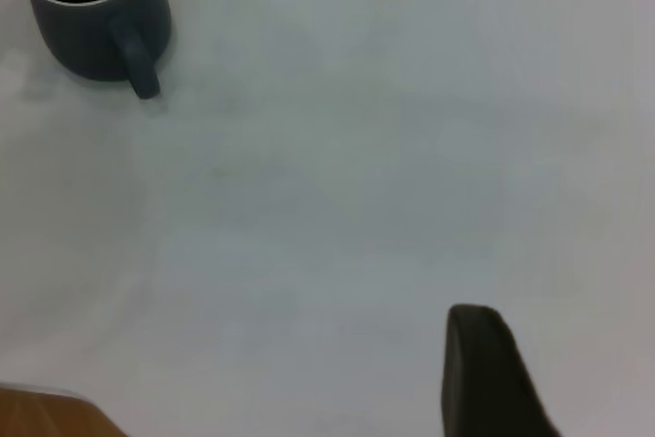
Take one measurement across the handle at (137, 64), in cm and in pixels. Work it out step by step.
True span ≈ 6.1 cm
Opposite edges: (119, 17), (151, 97)
Apparent span = √((151 - 119)² + (97 - 17)²) = 86 px
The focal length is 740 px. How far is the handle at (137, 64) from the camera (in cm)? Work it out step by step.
Distance from the camera = focal length · true span / apparent span = 740 · 6.1 / 86 = 52.5 cm
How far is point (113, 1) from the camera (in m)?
0.499
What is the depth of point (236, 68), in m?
0.576
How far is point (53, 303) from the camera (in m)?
0.485
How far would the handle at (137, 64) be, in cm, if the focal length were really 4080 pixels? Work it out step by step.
Distance from the camera = focal length · true span / apparent span = 4080 · 6.1 / 86 = 289.4 cm
